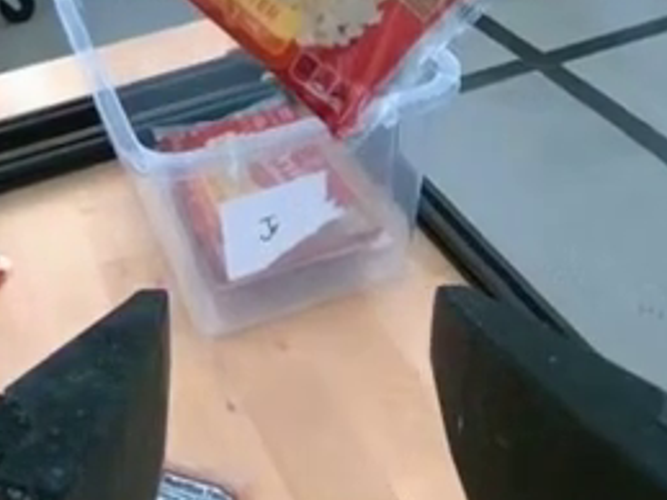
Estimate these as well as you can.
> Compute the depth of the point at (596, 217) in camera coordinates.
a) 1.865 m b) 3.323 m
a
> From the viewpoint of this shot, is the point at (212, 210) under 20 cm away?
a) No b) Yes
a
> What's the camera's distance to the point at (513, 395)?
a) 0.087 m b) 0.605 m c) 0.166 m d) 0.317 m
a
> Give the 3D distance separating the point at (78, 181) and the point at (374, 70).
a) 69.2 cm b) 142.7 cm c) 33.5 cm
c
